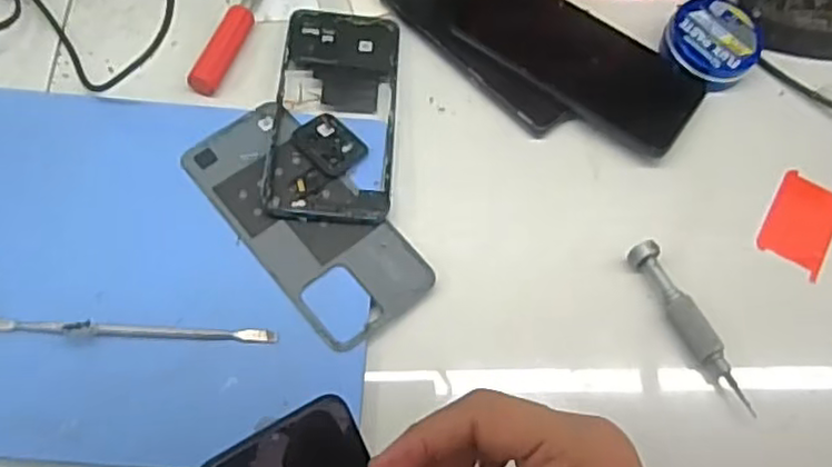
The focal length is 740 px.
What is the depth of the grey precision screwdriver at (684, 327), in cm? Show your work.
Edge pixels: (638, 243), (753, 416)
Real size across the line of sight ≈ 11.7 cm
Apparent size = √((753 - 638)² + (416 - 243)²) = 208 px
Depth = focal length · real size / apparent size = 740 · 11.7 / 208 = 41.6 cm
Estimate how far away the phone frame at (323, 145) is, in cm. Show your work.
Edge pixels: (339, 13), (323, 220)
Real size across the line of sight ≈ 13.3 cm
Apparent size = √((339 - 323)² + (220 - 13)²) = 208 px
Depth = focal length · real size / apparent size = 740 · 13.3 / 208 = 47.3 cm
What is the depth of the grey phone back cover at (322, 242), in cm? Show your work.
Edge pixels: (229, 123), (390, 321)
Real size across the line of sight ≈ 15.0 cm
Apparent size = √((390 - 229)² + (321 - 123)²) = 255 px
Depth = focal length · real size / apparent size = 740 · 15.0 / 255 = 43.5 cm
